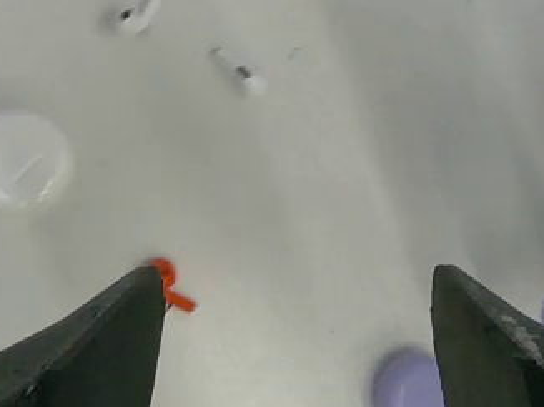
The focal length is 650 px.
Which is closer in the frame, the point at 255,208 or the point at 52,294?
the point at 52,294

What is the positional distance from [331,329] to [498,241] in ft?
0.428

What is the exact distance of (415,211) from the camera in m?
0.390

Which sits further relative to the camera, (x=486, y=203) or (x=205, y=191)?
(x=486, y=203)

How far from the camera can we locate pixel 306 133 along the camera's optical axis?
368mm

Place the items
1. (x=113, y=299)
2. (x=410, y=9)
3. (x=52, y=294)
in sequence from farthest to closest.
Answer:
1. (x=410, y=9)
2. (x=52, y=294)
3. (x=113, y=299)

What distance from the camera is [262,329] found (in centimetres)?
34.8

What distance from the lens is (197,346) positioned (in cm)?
33.4

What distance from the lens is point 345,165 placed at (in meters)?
0.375

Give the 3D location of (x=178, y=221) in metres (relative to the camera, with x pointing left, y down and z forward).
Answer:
(0.047, 0.009, 0.337)

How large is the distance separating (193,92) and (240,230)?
7.7 cm

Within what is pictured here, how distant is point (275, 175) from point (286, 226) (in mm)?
29

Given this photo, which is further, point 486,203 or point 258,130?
point 486,203

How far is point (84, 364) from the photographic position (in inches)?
3.84

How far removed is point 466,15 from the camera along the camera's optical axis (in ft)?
1.376

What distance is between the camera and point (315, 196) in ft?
1.203

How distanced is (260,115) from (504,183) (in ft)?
0.568

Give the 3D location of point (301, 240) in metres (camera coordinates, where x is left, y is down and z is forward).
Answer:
(-0.017, 0.020, 0.361)

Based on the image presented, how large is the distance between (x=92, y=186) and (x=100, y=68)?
0.197 feet

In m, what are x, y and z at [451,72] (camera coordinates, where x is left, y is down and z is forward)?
(-0.116, -0.084, 0.411)

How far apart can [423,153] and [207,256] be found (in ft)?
0.493

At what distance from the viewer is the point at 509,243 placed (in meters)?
0.414

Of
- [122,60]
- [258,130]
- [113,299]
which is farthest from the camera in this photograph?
[258,130]
